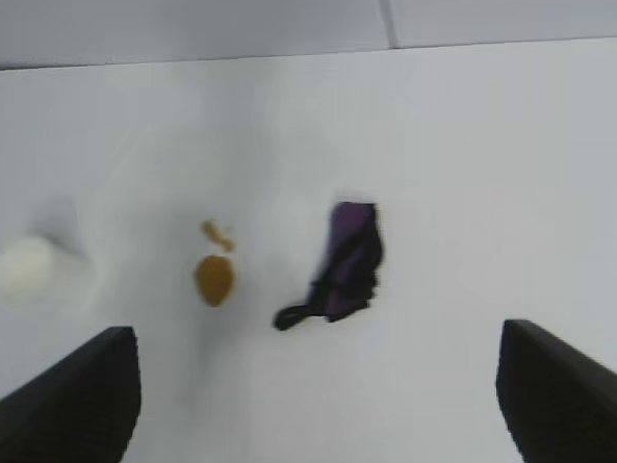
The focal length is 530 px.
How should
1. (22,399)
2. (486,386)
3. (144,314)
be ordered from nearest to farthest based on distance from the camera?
1. (22,399)
2. (486,386)
3. (144,314)

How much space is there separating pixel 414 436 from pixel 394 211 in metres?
0.207

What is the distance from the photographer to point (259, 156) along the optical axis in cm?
59.0

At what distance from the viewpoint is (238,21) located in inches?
21.72

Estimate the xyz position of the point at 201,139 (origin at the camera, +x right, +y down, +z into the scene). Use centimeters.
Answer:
(-12.4, -10.6, 61.7)

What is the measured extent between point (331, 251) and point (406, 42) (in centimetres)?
24.0

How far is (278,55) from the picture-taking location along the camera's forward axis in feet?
2.033

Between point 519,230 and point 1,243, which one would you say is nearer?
point 519,230

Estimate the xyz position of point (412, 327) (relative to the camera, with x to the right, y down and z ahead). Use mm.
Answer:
(96, 89, 495)

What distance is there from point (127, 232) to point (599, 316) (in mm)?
480

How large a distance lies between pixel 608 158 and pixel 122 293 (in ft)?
1.656

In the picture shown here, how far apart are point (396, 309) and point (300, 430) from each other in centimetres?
14.2

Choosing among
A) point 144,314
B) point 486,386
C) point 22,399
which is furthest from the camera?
point 144,314

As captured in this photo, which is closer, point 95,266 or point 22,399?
point 22,399

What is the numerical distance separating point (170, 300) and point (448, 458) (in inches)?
12.21

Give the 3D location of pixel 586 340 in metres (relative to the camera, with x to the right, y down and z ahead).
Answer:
(0.236, 0.093, 0.459)

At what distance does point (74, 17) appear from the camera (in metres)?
0.576

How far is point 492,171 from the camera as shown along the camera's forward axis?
1.707 ft

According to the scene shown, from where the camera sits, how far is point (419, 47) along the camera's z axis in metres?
0.577

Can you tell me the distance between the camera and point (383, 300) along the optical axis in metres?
0.507

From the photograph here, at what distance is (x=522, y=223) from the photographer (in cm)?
49.9

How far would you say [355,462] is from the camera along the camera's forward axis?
47.5cm
